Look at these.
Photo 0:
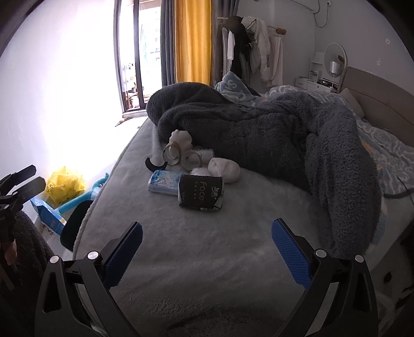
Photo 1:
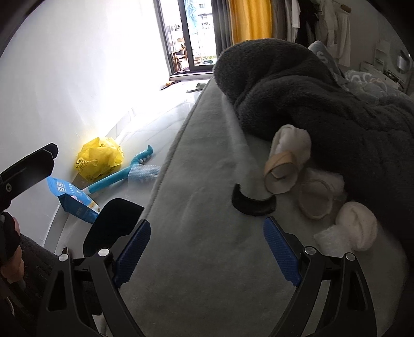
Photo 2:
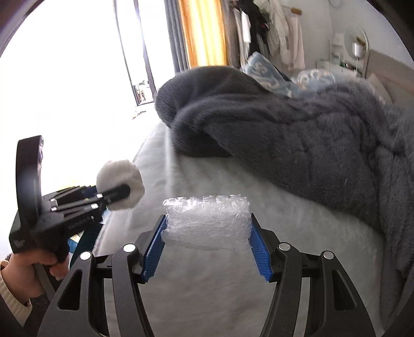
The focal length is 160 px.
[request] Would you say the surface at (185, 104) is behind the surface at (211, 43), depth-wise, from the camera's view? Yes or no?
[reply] no
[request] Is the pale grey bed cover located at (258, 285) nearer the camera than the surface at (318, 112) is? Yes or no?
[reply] yes
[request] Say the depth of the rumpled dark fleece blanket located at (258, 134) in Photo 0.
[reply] 370 mm
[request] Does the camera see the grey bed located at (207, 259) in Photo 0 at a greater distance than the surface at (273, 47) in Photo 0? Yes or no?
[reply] no
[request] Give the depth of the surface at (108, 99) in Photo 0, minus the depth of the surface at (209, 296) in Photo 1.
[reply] 1538 mm
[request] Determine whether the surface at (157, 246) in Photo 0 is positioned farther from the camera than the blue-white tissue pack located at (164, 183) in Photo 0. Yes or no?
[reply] no
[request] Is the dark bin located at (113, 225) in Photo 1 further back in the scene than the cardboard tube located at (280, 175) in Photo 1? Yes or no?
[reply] yes
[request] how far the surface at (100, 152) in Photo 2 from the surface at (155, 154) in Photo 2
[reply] 1336 mm
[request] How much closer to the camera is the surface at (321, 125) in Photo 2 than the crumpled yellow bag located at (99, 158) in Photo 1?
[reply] 595 mm
